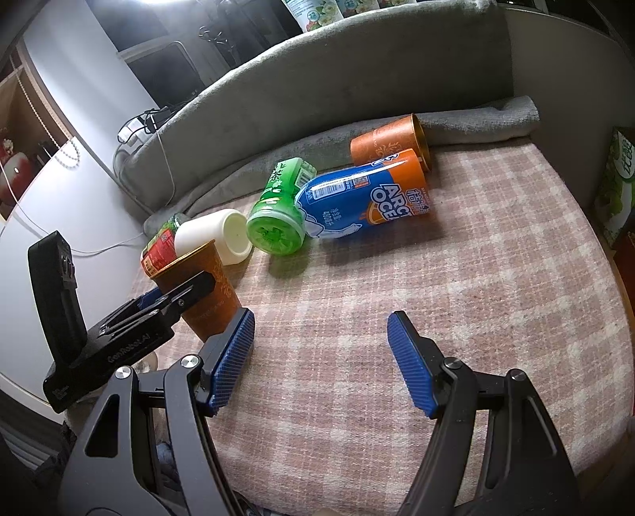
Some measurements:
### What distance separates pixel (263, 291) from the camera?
Roughly 26.3cm from the viewpoint.

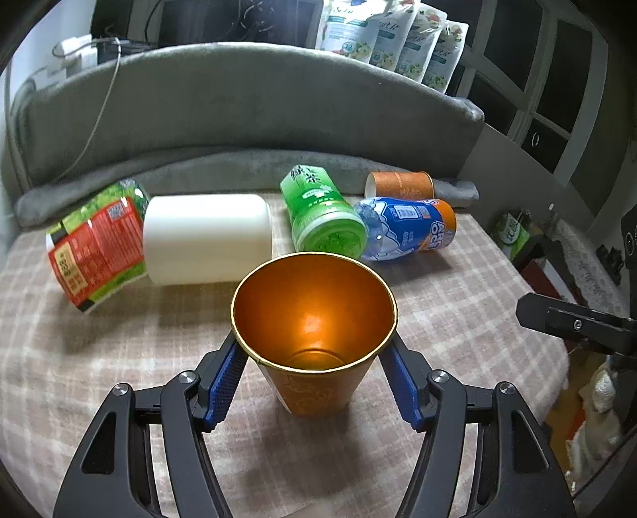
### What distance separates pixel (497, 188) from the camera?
Roughly 47.9cm from the viewpoint.

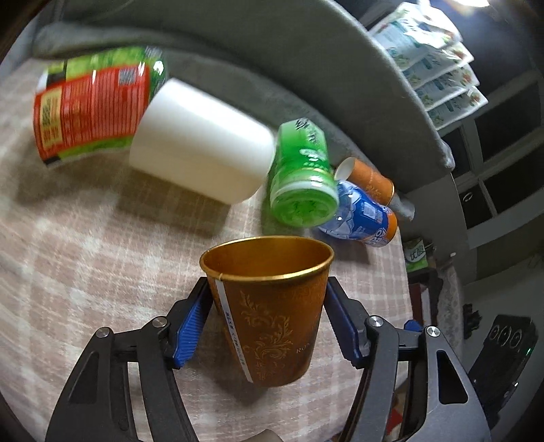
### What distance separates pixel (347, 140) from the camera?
Roughly 29.4cm from the viewpoint.

